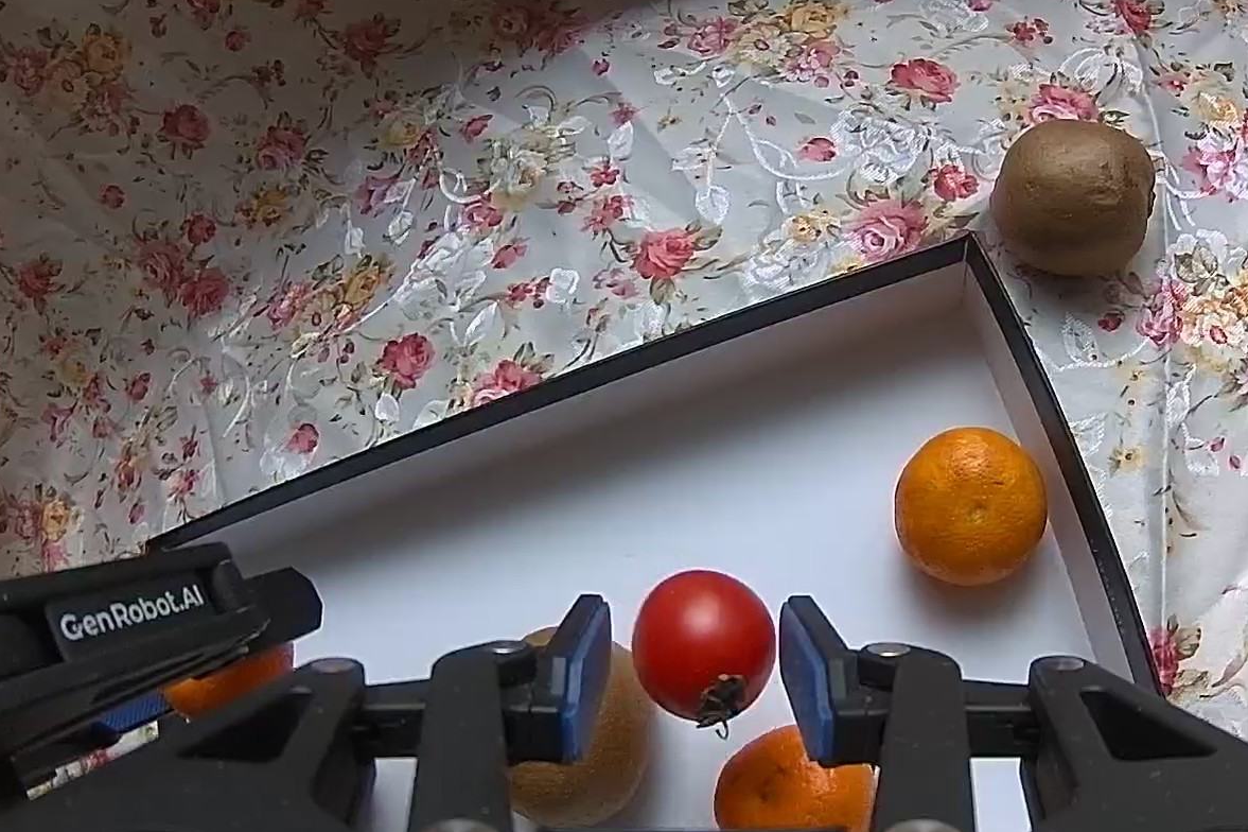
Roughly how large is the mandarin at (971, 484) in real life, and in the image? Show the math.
Real size ≈ 4.2 cm
Edge pixels: (971, 427), (971, 587)
Apparent size = 587 - 427 = 160 px
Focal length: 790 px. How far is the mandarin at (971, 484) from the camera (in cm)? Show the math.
Distance from the camera = focal length * real size / apparent size = 790 * 4.2 / 160 = 20.7 cm
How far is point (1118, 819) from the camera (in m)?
0.054
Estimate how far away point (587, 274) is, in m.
0.286
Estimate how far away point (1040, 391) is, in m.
0.192
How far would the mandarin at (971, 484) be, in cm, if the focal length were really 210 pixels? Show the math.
Distance from the camera = focal length * real size / apparent size = 210 * 4.2 / 160 = 5.5 cm
